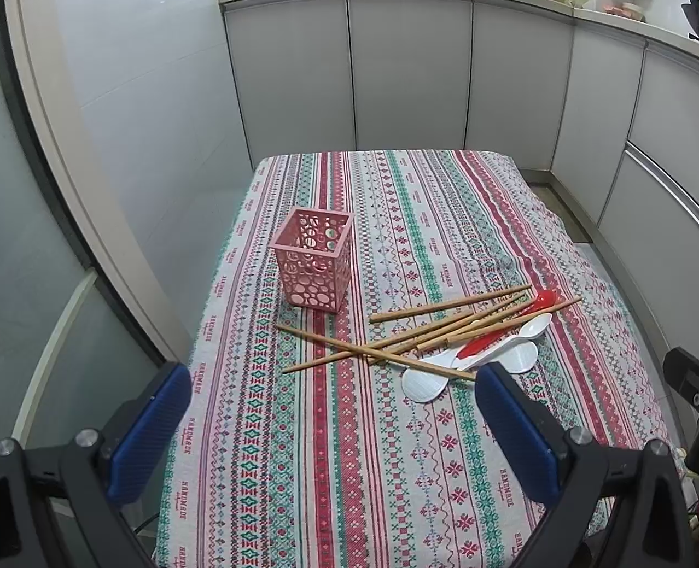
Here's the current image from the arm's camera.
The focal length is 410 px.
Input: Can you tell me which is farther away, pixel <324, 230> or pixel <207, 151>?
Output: pixel <207, 151>
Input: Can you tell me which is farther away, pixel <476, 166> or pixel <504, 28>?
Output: pixel <504, 28>
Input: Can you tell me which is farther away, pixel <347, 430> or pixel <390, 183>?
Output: pixel <390, 183>
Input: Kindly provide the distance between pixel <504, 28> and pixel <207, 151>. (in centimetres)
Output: about 99.6 centimeters
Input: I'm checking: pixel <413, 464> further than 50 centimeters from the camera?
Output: no
